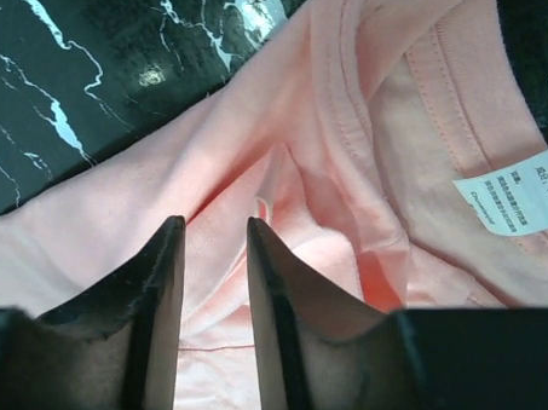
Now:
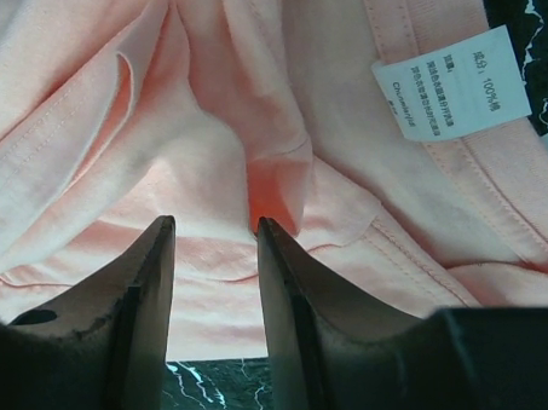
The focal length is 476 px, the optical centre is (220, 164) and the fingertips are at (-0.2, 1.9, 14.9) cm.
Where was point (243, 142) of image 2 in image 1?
[351, 240]
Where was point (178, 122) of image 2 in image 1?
[300, 235]
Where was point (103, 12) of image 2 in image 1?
[233, 158]
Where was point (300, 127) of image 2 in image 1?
[397, 226]
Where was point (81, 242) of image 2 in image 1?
[230, 322]
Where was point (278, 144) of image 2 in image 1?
[380, 240]
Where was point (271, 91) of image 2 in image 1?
[371, 204]
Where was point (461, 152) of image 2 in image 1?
[540, 239]
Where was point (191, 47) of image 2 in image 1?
[303, 174]
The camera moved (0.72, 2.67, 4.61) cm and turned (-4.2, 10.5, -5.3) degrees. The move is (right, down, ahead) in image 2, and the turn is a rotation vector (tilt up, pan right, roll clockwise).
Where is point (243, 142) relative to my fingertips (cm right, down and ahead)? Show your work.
Same point in image 1: (351, 240)
Lens distortion: small
Without the rotation = (351, 240) rotated by (4.2, -10.5, 5.3) degrees = (254, 210)
Parallax in y = 210 - 142 = 68 px
Pixels from centre = 210 - 164 = 46 px
Depth = (focal length · move down - pixels from centre · move ahead) / parallax = (476 · 2.67 - 46 · 4.61) / 68 = (1270.92 - 212.06) / 68 = 1058.86 / 68 = 15.6 cm
Right of the camera = (x - centre x) · depth / focal length = (243 - 220) · 15.6 / 476 = 0.8 cm
Down from the camera = (y - centre y) · depth / focal length = (142 - 164) · 15.6 / 476 = -0.7 cm
Offset = (right, down, depth) - fingertips = (0.8, -0.7, 15.6) - (-0.2, 1.9, 14.9) = (1.0, -2.6, 0.7) cm
Between the fingers? no
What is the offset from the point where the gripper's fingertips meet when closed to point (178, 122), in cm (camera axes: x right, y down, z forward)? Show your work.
Same point in image 1: (300, 235)
Lens distortion: small
Without the rotation = (300, 235) rotated by (4.2, -10.5, 5.3) degrees = (207, 202)
Parallax in y = 202 - 122 = 80 px
Pixels from centre = 202 - 164 = 38 px
Depth = (focal length · move down - pixels from centre · move ahead) / parallax = (476 · 2.67 - 38 · 4.61) / 80 = (1270.92 - 175.18) / 80 = 1095.74 / 80 = 13.7 cm
Right of the camera = (x - centre x) · depth / focal length = (178 - 220) · 13.7 / 476 = -1.2 cm
Down from the camera = (y - centre y) · depth / focal length = (122 - 164) · 13.7 / 476 = -1.2 cm
Offset = (right, down, depth) - fingertips = (-1.2, -1.2, 13.7) - (-0.2, 1.9, 14.9) = (-1.0, -3.1, -1.2) cm
Between the fingers? no
